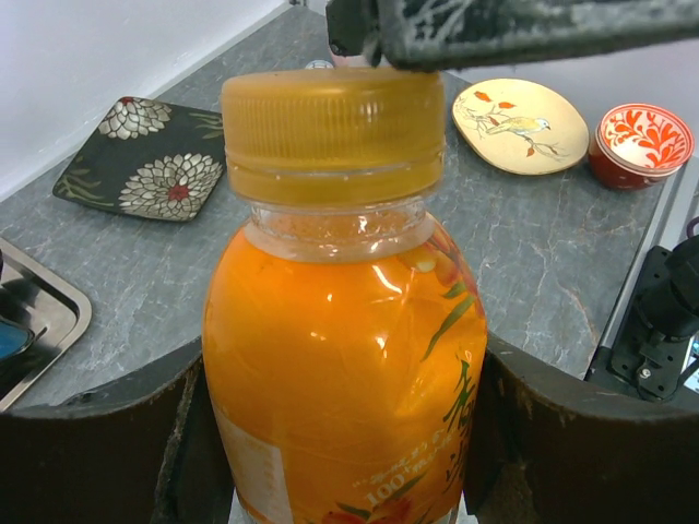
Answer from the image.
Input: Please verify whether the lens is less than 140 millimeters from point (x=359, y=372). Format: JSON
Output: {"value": true}
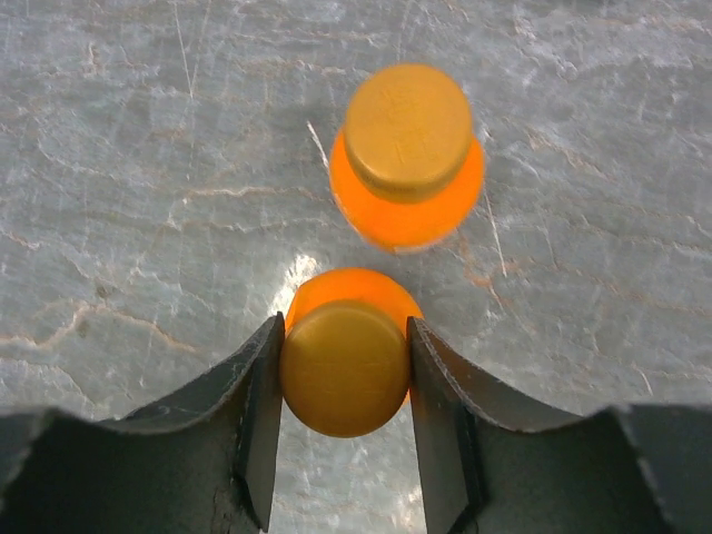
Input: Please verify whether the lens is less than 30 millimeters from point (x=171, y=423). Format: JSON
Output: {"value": false}
